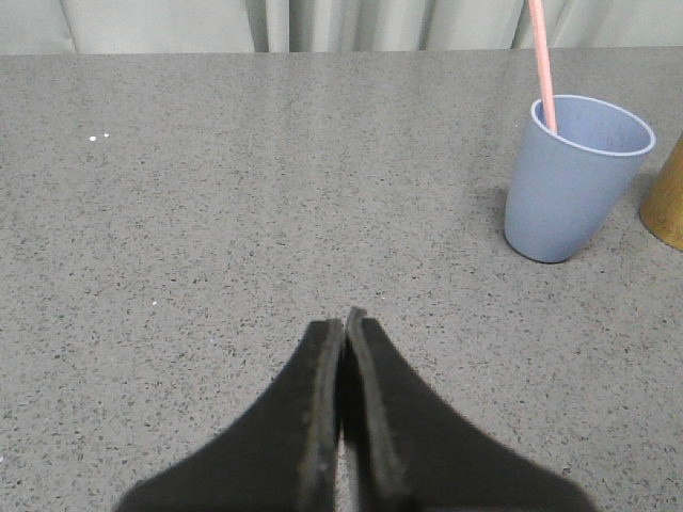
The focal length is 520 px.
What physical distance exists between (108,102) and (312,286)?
0.307 meters

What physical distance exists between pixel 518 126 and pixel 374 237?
253mm

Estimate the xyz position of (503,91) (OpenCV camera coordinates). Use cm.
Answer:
(18.9, -16.6, 61.8)

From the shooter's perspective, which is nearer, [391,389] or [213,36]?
[391,389]

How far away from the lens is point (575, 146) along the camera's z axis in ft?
1.049

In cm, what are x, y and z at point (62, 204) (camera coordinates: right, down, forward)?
(-21.0, -2.1, 39.6)

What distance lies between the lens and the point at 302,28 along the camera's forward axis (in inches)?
26.13

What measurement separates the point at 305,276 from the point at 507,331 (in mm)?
138

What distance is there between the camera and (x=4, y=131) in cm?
46.0

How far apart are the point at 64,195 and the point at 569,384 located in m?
0.379

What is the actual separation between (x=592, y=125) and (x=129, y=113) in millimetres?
404

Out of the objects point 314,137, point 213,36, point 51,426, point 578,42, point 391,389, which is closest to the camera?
point 391,389

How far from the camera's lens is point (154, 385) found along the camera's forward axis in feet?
0.951

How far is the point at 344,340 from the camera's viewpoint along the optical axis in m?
0.113

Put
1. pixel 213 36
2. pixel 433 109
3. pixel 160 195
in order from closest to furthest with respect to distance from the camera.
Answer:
pixel 160 195 → pixel 433 109 → pixel 213 36

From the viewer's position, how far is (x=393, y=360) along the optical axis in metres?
0.098

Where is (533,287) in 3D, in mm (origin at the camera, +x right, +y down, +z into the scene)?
(136, 39, 374)

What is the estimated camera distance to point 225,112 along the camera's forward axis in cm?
52.0

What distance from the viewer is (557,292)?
373 mm

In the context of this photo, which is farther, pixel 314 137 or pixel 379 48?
pixel 379 48

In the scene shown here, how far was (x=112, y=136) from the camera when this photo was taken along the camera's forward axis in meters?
0.472

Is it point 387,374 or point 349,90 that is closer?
point 387,374

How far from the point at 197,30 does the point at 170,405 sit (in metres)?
0.460
